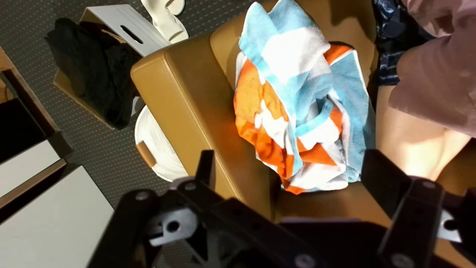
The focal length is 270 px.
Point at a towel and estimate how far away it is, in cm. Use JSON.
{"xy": [298, 104], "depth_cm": 64.8}
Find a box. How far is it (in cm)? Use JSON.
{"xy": [137, 28], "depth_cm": 112.4}
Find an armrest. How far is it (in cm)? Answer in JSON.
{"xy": [186, 89], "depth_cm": 57.7}
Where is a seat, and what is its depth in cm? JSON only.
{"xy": [327, 205], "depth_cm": 73.5}
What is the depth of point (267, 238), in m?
0.077
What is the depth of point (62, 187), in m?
1.578
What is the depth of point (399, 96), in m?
0.417
